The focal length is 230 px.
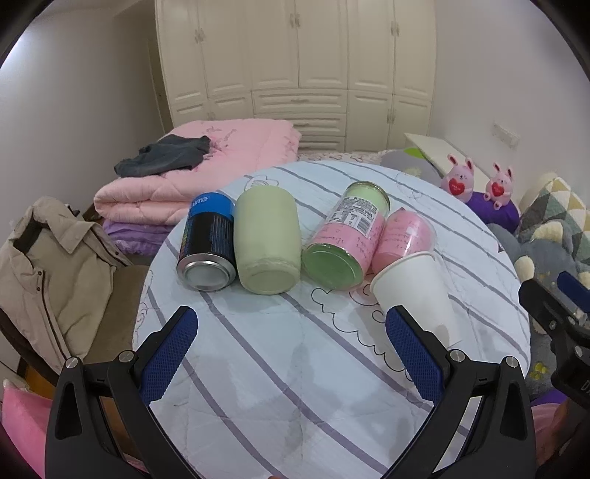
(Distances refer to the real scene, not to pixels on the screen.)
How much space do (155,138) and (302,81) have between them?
96.68 inches

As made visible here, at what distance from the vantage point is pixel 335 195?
0.368m

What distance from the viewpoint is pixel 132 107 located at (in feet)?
6.538

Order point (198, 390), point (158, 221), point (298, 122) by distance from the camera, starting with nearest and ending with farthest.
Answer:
1. point (198, 390)
2. point (158, 221)
3. point (298, 122)

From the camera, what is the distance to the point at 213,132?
114.0 centimetres

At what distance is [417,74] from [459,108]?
0.503m

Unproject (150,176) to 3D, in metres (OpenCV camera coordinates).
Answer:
(-0.596, -0.283, 0.806)

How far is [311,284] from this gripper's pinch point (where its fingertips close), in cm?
11.9

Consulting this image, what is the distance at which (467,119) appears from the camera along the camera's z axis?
3.461 feet

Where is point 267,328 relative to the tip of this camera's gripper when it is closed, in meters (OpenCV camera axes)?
(-0.022, 0.048, 0.077)

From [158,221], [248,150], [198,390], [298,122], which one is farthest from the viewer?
[298,122]

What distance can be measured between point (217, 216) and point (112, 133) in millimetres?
2738

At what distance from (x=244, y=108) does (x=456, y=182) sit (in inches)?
68.44

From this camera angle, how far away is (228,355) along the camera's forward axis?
0.607ft

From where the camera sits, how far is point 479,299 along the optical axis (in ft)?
0.667

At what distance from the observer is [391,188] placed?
1.253ft

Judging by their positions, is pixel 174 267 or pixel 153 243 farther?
pixel 153 243

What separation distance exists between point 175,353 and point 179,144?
44.91 inches

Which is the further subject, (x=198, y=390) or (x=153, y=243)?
(x=153, y=243)

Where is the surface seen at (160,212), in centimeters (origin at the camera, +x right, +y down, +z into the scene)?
(-53.5, -12.7, 82.4)

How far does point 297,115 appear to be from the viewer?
170.5 centimetres

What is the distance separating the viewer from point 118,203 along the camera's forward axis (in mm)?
841

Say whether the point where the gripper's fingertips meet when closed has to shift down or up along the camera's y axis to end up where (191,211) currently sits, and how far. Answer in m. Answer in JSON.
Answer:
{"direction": "up", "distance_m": 0.073}

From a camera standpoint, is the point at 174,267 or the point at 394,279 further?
the point at 174,267

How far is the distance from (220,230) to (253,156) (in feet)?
2.617

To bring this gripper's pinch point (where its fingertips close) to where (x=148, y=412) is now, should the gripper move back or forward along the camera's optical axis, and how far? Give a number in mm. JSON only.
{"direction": "back", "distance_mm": 91}

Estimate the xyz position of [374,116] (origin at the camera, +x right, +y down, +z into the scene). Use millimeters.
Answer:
(725, -1087, 1644)
